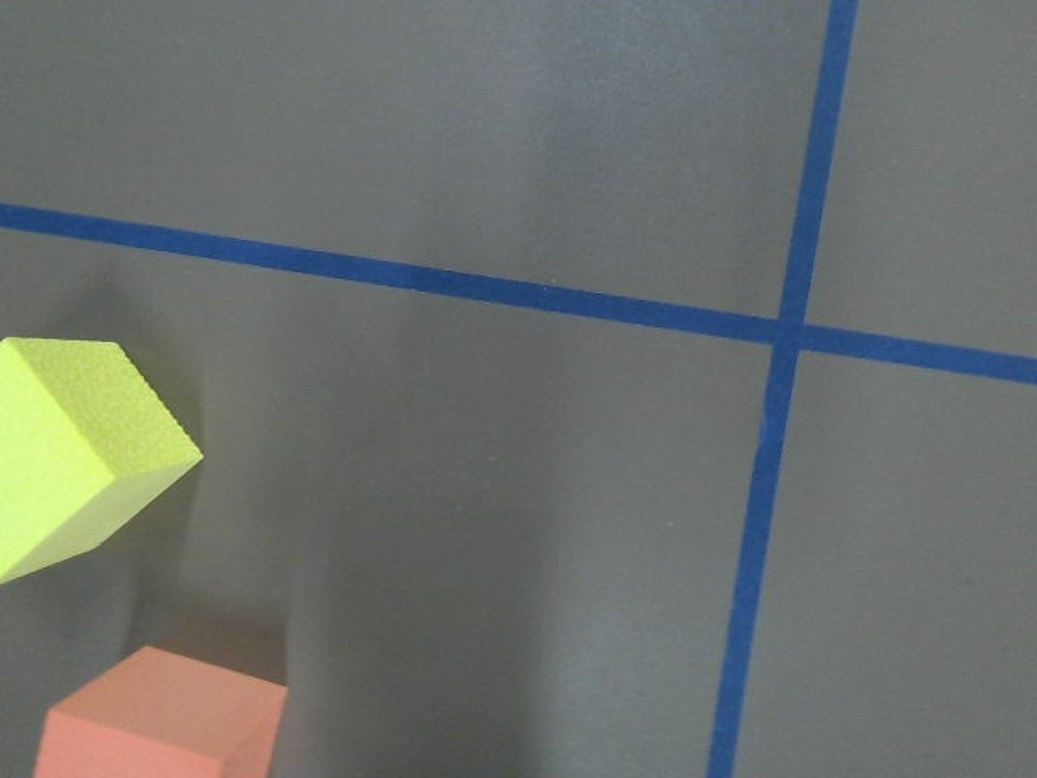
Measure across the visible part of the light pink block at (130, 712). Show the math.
Actual span ≈ 8.1 cm
Edge pixels: (49, 712), (281, 712)
Apparent span = 281 - 49 = 232 px
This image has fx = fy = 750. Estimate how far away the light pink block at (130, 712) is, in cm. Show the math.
Depth = focal length * actual span / apparent span = 750 * 8.1 / 232 = 26.2 cm
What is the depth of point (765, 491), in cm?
29.1
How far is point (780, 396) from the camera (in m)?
0.290
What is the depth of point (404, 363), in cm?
30.1
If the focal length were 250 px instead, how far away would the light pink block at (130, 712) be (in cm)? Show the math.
Depth = focal length * actual span / apparent span = 250 * 8.1 / 232 = 8.7 cm
